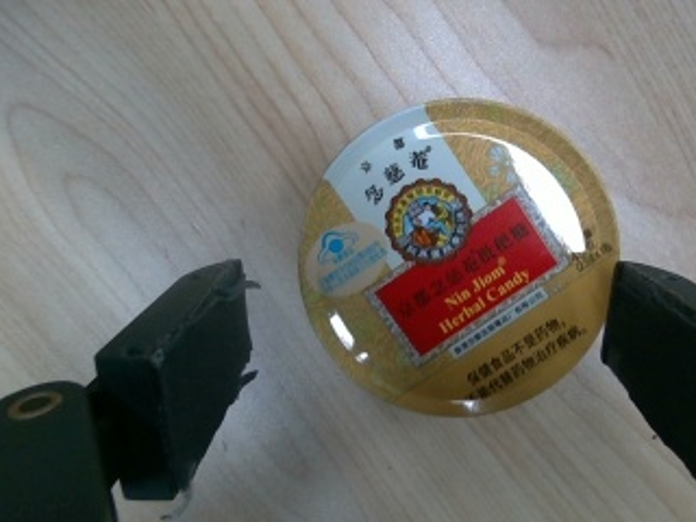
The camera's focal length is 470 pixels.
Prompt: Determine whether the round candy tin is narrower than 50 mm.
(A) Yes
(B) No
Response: (B) No

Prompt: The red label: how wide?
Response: 14 mm

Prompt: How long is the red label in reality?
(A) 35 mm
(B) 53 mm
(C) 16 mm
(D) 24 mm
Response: (A) 35 mm

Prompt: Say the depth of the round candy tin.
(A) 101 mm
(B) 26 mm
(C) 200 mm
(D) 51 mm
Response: (A) 101 mm

